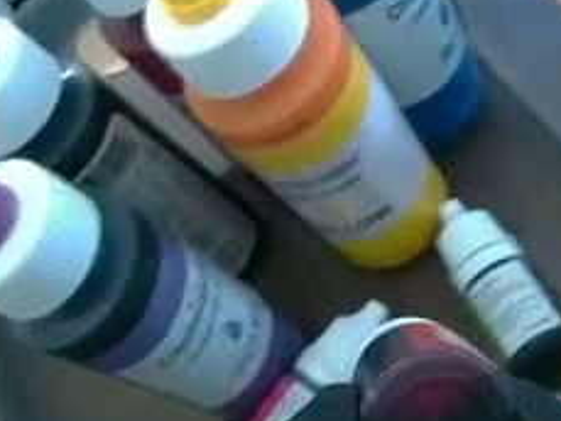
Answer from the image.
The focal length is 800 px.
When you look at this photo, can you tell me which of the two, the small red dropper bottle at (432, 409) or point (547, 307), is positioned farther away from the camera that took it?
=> point (547, 307)
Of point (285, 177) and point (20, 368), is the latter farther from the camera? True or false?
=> true
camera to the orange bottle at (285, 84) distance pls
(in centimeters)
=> 15.4
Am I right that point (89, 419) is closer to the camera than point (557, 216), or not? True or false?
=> false
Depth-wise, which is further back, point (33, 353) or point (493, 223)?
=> point (33, 353)
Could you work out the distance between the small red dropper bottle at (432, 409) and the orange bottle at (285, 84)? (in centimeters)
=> 8.2
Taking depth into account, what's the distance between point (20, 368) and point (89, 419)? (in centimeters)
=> 3.8
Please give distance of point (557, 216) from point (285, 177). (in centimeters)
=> 7.7
